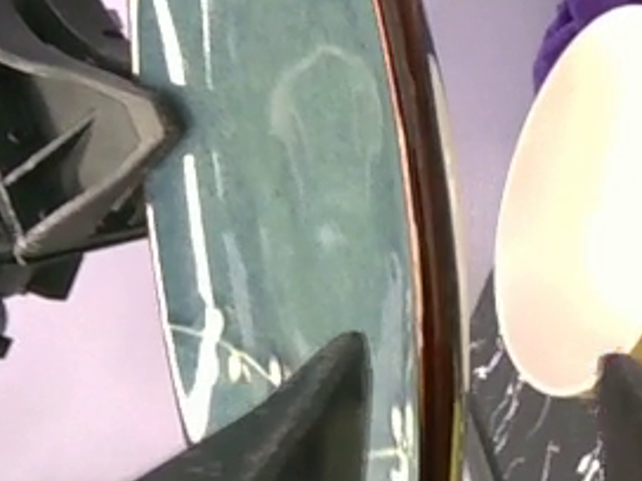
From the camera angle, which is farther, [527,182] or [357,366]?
[527,182]

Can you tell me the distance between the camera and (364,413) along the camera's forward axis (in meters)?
0.129

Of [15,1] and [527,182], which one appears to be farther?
[527,182]

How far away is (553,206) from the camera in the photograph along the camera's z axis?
491mm

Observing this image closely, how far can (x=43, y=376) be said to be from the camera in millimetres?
805

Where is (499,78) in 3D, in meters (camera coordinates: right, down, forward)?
(0.140, -0.127, 0.716)

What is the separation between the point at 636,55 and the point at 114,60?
24.2 centimetres

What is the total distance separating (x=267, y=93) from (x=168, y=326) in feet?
0.320

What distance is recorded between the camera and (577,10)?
56.1cm

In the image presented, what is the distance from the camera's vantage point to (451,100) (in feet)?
2.373

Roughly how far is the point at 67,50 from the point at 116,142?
0.068 meters

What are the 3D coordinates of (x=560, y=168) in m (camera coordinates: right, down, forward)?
(0.129, -0.039, 0.488)

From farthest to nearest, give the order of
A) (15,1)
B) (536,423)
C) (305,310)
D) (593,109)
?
(536,423), (593,109), (15,1), (305,310)

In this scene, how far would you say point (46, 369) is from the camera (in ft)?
2.630

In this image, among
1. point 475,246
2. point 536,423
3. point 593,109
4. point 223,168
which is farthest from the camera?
point 475,246

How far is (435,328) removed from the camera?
113mm

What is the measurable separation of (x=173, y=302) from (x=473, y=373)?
1.563 feet

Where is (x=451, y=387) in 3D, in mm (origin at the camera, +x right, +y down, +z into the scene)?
(16, 18, 114)

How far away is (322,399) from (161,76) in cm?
18.2

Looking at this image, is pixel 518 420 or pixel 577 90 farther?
pixel 518 420

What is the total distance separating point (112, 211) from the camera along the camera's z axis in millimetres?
328

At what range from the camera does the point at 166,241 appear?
11.47 inches
